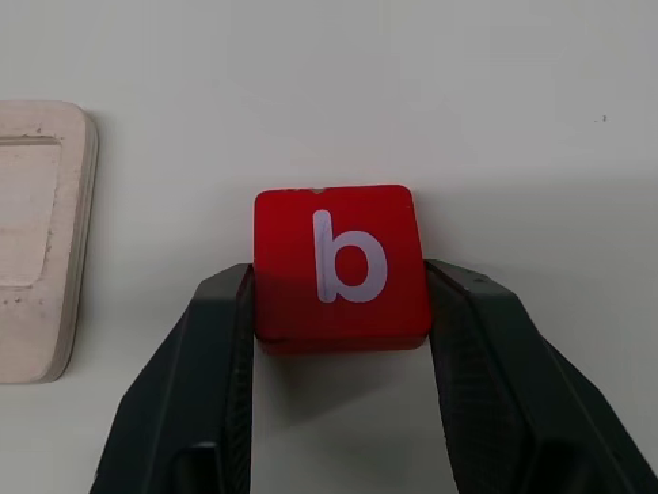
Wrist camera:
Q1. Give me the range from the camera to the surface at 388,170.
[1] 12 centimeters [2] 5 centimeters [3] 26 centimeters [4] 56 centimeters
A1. [1] 12 centimeters

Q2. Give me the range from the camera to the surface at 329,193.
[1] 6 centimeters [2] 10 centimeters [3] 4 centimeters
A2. [2] 10 centimeters

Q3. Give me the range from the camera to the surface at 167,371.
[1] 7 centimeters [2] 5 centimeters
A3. [1] 7 centimeters

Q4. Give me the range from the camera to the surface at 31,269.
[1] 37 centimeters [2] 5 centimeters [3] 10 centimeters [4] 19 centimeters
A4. [3] 10 centimeters

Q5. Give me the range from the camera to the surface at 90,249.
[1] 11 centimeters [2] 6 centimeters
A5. [1] 11 centimeters

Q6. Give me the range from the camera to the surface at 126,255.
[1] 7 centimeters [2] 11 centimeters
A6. [2] 11 centimeters

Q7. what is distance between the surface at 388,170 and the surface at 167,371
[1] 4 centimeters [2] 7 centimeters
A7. [2] 7 centimeters

